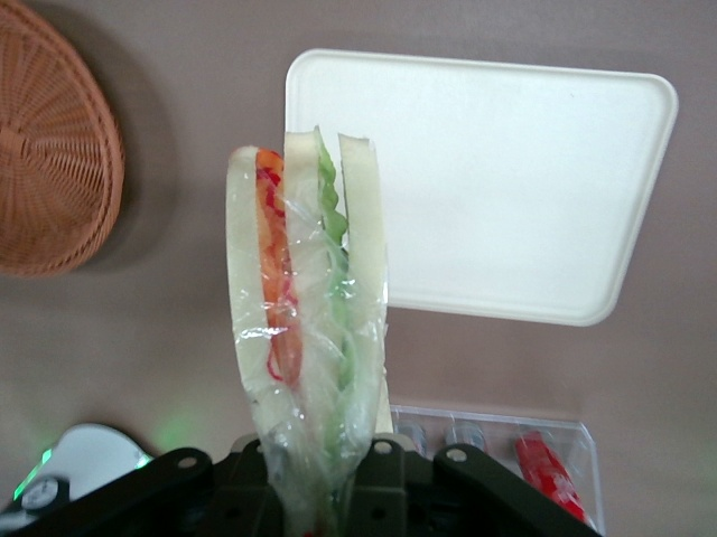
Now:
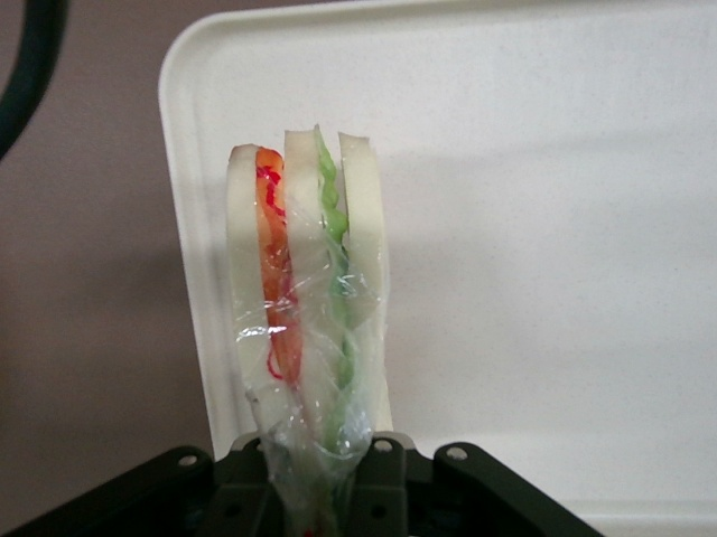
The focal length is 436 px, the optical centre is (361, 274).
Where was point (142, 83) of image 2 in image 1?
[276, 72]
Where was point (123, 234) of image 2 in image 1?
[255, 141]
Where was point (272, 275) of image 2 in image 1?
moved
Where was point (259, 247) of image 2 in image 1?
moved
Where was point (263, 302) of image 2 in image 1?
moved
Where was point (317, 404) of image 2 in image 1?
moved
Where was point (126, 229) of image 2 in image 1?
[257, 139]
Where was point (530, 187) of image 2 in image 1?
[442, 145]
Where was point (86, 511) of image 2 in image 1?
on the gripper
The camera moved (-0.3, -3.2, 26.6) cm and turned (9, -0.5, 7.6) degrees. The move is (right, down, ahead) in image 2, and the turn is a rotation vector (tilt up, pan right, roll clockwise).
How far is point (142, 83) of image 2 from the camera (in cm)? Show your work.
Match in image 1: (276, 72)
Lens distortion: small
With the camera's turn undone = (276, 72) rotated by (-9, 0.5, -7.6) degrees = (264, 162)
Shift in x = 264 − 142 = 122 px
Pixels from centre = 264 − 361 = -97 px
Depth = (focal length × move right − pixels from centre × move ahead) / shift = (436 × (-0.3) − (-97) × 26.6) / 122 = (-130.8 − (-2580.2)) / 122 = 2449.4 / 122 = 20.1 cm
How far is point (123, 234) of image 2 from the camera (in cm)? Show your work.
Match in image 1: (255, 141)
Lens distortion: small
With the camera's turn undone = (255, 141) rotated by (-9, 0.5, -7.6) degrees = (251, 227)
Shift in x = 251 − 123 = 128 px
Pixels from centre = 251 − 361 = -110 px
Depth = (focal length × move right − pixels from centre × move ahead) / shift = (436 × (-0.3) − (-110) × 26.6) / 128 = (-130.8 − (-2926)) / 128 = 2795.2 / 128 = 21.8 cm
